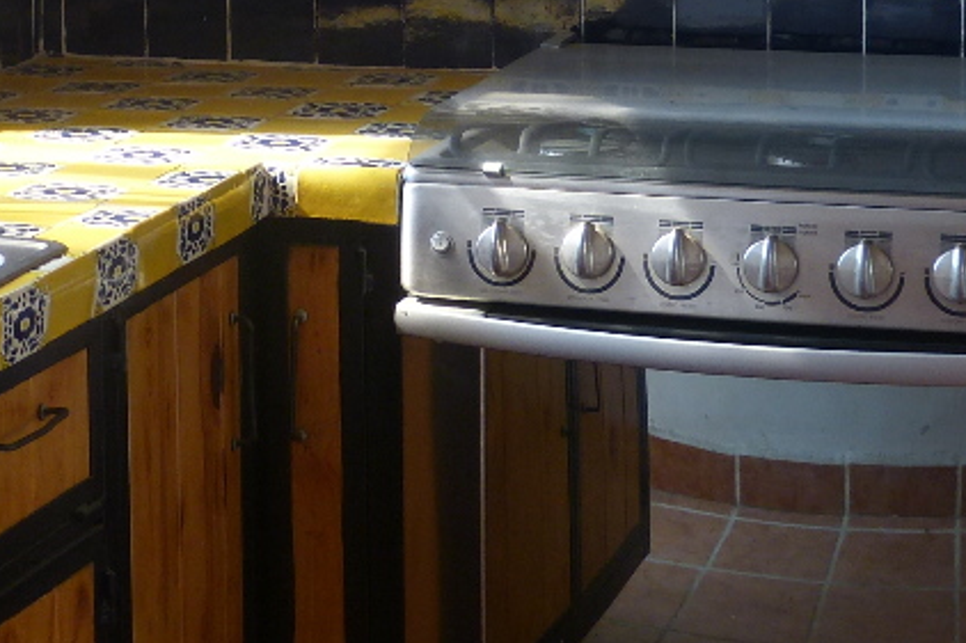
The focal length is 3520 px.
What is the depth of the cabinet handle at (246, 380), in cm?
349.5
